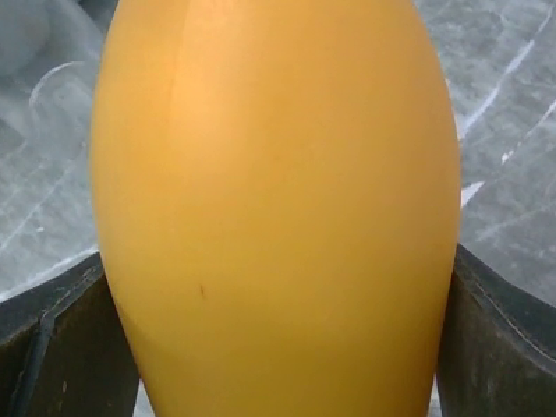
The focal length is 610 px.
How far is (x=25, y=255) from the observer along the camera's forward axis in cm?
43.4

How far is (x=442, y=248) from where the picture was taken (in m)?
0.100

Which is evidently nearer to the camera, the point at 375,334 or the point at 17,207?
the point at 375,334

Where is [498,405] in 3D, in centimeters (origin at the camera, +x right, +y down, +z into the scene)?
(3.3, 2.9, 8.9)

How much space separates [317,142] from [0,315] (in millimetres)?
56

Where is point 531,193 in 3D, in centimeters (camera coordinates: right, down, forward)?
(16.1, -1.0, 37.4)

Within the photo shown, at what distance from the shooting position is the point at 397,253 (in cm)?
9.1

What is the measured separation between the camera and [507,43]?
41.0 centimetres

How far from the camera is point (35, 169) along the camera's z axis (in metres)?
0.456

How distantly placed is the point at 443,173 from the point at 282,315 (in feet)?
0.113

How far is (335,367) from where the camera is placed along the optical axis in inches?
3.68

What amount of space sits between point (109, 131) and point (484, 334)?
0.065m

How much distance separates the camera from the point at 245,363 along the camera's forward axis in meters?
0.092

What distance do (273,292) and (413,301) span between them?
0.080ft

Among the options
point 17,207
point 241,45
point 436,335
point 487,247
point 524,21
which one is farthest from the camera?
point 17,207

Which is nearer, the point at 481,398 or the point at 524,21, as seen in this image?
the point at 481,398

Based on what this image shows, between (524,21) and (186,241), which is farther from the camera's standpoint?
(524,21)

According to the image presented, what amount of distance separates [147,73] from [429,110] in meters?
0.043

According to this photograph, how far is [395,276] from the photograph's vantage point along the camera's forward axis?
9.2 centimetres

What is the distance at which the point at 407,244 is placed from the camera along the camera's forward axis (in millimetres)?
92

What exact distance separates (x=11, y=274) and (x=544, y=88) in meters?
0.386

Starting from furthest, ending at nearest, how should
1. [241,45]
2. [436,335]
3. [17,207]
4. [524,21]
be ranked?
[17,207]
[524,21]
[436,335]
[241,45]

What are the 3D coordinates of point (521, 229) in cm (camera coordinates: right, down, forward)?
(15.2, 1.3, 36.8)
